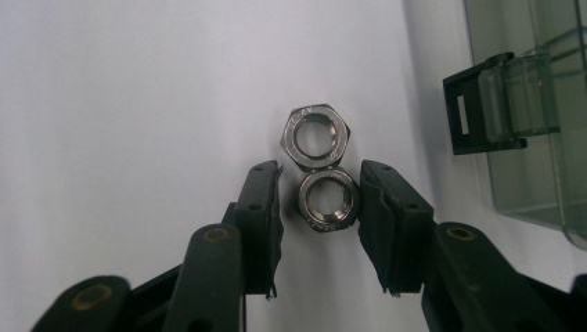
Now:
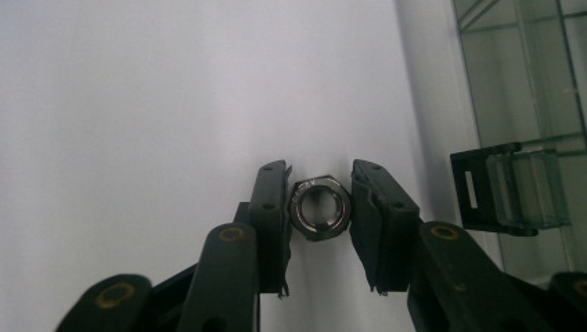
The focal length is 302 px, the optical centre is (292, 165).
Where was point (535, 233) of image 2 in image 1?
[523, 143]
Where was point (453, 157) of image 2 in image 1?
[446, 81]
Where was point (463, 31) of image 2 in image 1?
out of view
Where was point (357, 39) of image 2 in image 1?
out of view
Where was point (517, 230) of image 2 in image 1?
[506, 143]
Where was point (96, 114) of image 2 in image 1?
[80, 41]
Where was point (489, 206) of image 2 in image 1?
[480, 127]
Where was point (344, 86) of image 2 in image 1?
[335, 12]
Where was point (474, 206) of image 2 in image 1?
[465, 132]
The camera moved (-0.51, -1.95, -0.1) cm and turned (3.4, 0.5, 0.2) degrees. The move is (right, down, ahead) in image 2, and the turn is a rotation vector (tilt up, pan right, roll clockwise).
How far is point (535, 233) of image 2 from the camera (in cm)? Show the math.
Same point in image 1: (523, 143)
Lens distortion: small
Without the rotation = (523, 143) rotated by (-3.4, -0.5, -0.2) degrees = (518, 160)
Shift in y = 160 − 233 = -73 px
Pixels from centre = 160 − 165 = -5 px
Depth = (focal length × move down − pixels from centre × move ahead) / shift = (302 × (-1.95) − (-5) × (-0.1)) / (-73) = (-588.9 − 0.5) / (-73) = -589.4 / (-73) = 8.1 cm
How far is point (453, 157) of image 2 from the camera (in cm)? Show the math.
Same point in image 1: (446, 81)
Lens distortion: small
Without the rotation = (446, 81) rotated by (-3.4, -0.5, -0.2) degrees = (440, 100)
Shift in y = 100 − 157 = -57 px
Pixels from centre = 100 − 165 = -65 px
Depth = (focal length × move down − pixels from centre × move ahead) / shift = (302 × (-1.95) − (-65) × (-0.1)) / (-57) = (-588.9 − 6.5) / (-57) = -595.4 / (-57) = 10.4 cm
